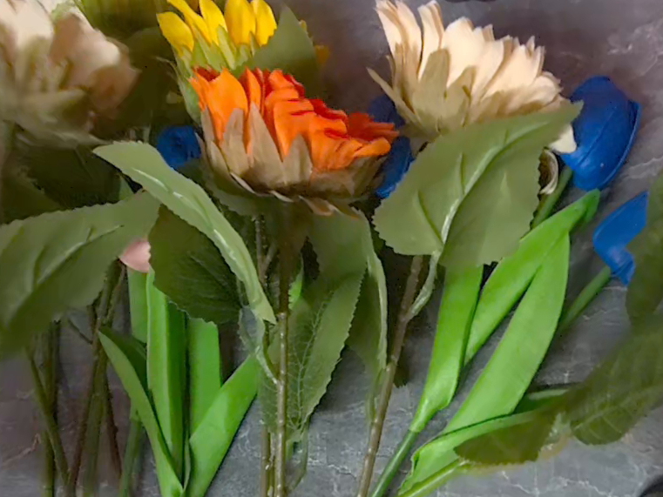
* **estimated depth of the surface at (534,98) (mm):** 219
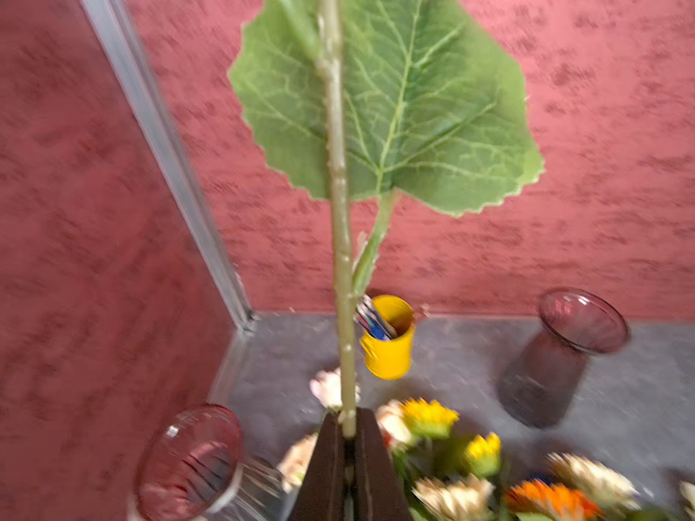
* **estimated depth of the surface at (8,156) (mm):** 272
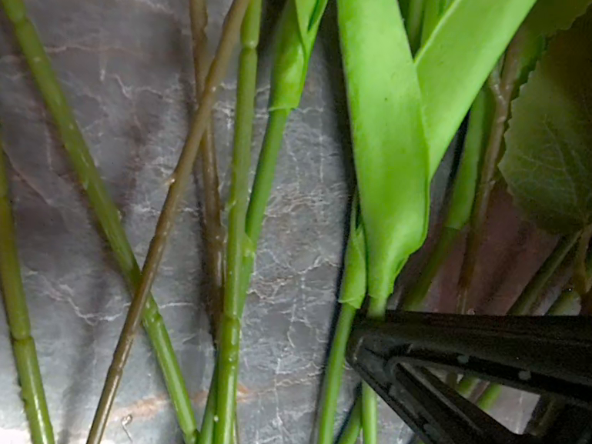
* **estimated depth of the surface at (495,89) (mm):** 216
